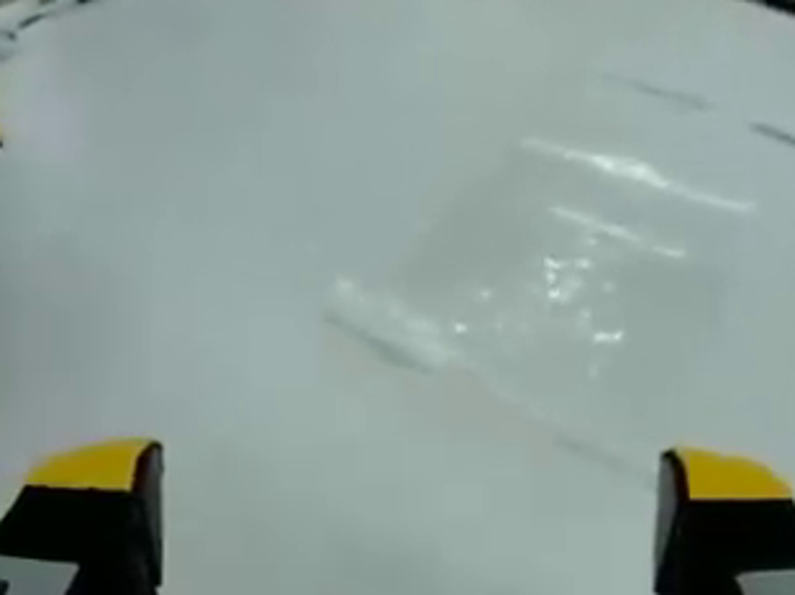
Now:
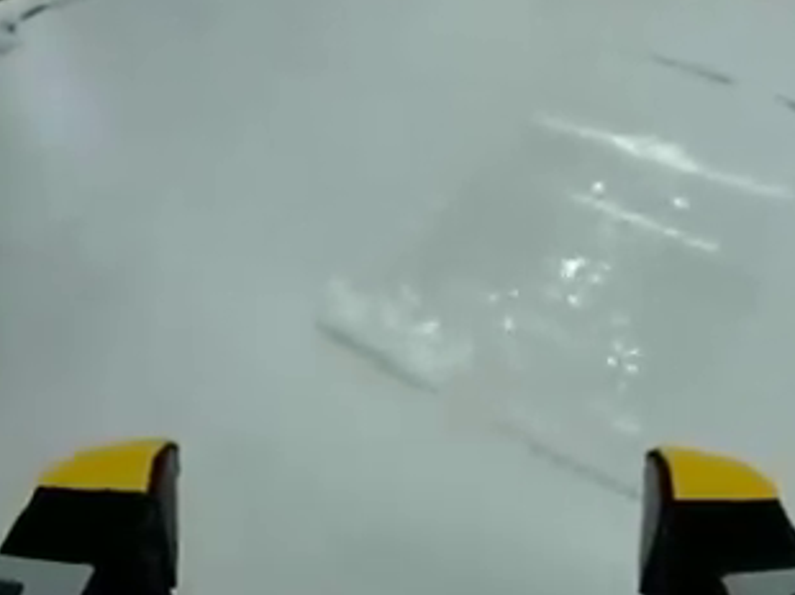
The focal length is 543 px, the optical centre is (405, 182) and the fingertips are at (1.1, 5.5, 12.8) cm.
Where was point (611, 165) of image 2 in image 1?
[591, 182]
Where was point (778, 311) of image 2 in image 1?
[748, 315]
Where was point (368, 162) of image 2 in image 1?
[364, 176]
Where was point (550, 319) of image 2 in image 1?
[537, 320]
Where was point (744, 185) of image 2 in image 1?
[721, 203]
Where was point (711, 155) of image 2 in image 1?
[690, 175]
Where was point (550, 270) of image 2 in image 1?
[535, 276]
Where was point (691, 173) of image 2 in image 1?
[668, 190]
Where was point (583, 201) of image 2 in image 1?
[564, 214]
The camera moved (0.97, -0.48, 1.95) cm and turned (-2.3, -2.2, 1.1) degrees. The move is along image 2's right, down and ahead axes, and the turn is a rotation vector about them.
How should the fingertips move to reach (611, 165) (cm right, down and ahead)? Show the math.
Match in image 1: (591, 182)
Lens distortion: small
With the camera's turn undone = (591, 182) rotated by (2.3, 2.2, -1.1) degrees = (615, 156)
Shift in y = 156 - 165 = -9 px, too small to triangulate
Estimated depth ≈ 29.5 cm
Right of the camera ≈ 11.8 cm
Down from the camera ≈ -1.0 cm
From the fingertips = (right, down, depth) - fingertips = (11.8, -1.0, 29.5) - (1.1, 5.5, 12.8) = (10.7, -6.5, 16.7) cm
If I closed now, would that point be between the fingertips? no
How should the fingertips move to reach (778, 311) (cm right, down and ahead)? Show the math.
Match in image 1: (748, 315)
Lens distortion: noticeable, but triangulation still works here
With the camera's turn undone = (748, 315) rotated by (2.3, 2.2, -1.1) degrees = (777, 288)
Shift in y = 288 - 311 = -23 px
Pixels from centre = 288 - 182 = 106 px
Depth = (focal length * move down - pixels from centre * move ahead) / shift = (543 * (-0.48) - 106 * 1.95) / (-23) = (-260.64 - 206.7) / (-23) = -467.34 / (-23) = 20.3 cm
Right of the camera ≈ 17.2 cm
Down from the camera ≈ 6.0 cm
From the fingertips = (right, down, depth) - fingertips = (17.2, 6.0, 20.3) - (1.1, 5.5, 12.8) = (16.1, 0.5, 7.5) cm
If I closed now, would that point be between the fingertips? no
